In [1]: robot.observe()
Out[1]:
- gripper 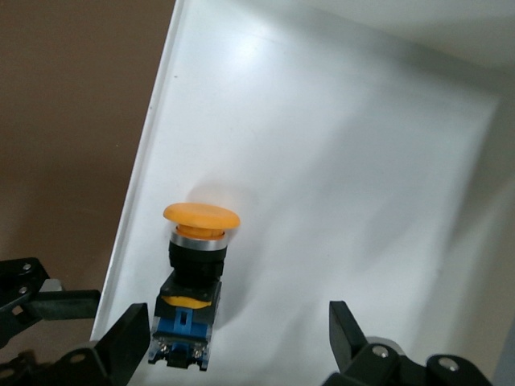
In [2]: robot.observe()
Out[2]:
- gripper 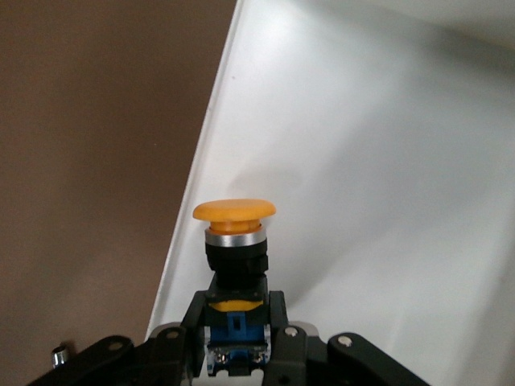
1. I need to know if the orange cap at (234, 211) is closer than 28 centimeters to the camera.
yes
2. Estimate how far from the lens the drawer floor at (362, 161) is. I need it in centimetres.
Looking through the camera, the drawer floor at (362, 161) is about 19.7 centimeters away.
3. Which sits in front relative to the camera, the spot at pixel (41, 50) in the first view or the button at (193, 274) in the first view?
Looking at the spot at pixel (41, 50) in the first view and the button at (193, 274) in the first view, the camera sits closer to the button at (193, 274) in the first view.
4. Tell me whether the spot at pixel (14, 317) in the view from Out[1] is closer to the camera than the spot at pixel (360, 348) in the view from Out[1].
no
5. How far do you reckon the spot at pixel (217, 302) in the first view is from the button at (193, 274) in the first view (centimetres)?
The vector from the spot at pixel (217, 302) in the first view to the button at (193, 274) in the first view has a length of 2.9 centimeters.
